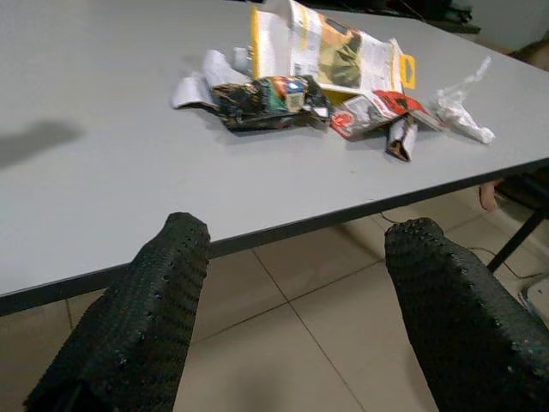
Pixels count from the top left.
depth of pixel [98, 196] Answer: about 23 centimeters
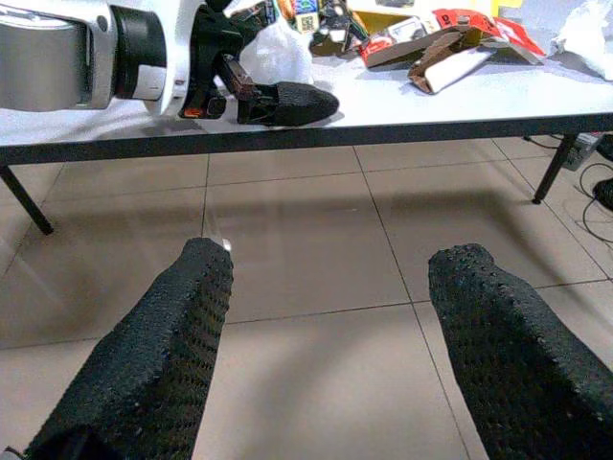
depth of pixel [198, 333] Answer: about 7 centimeters
